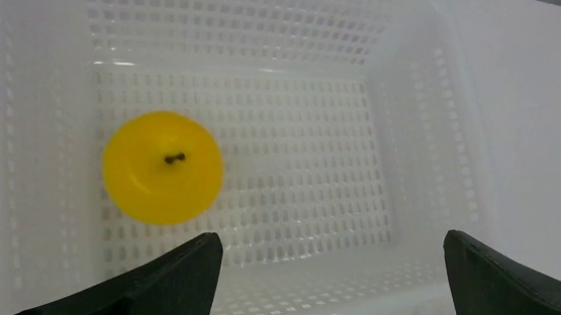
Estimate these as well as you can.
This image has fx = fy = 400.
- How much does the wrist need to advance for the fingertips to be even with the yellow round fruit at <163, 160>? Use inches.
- 4 inches.
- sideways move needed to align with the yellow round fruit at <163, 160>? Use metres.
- 0.11 metres to the left, more or less.
